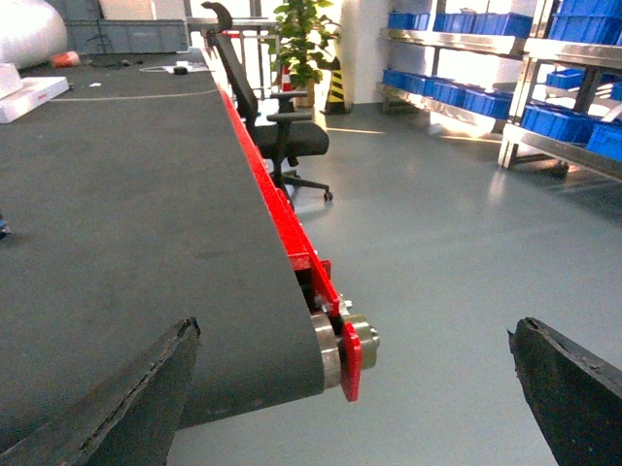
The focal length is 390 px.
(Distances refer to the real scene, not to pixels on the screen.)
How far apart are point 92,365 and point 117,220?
1.008ft

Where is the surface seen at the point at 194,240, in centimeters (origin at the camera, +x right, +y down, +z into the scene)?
(-17.7, -0.1, 56.5)

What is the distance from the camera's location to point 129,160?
86.4 cm

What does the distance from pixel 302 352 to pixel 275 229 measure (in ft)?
0.77

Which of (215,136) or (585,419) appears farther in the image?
(215,136)

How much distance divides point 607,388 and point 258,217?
0.58 metres

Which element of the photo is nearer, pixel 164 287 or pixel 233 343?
pixel 233 343

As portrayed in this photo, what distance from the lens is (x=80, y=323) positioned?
414mm

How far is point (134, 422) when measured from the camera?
7.2 cm

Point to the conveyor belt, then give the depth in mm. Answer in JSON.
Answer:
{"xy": [345, 354], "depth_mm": 422}

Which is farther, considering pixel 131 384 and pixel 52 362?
pixel 52 362

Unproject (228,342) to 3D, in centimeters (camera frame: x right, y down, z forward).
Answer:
(-9.0, 10.3, 39.7)

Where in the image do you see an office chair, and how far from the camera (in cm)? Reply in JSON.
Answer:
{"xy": [277, 120], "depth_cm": 202.1}

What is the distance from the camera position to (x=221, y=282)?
1.569ft

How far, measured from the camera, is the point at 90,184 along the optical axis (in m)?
0.75

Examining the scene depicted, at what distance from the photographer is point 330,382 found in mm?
413

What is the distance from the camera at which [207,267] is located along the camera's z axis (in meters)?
0.51

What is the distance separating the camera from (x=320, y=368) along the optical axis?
15.95 inches

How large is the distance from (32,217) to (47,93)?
101.7 cm
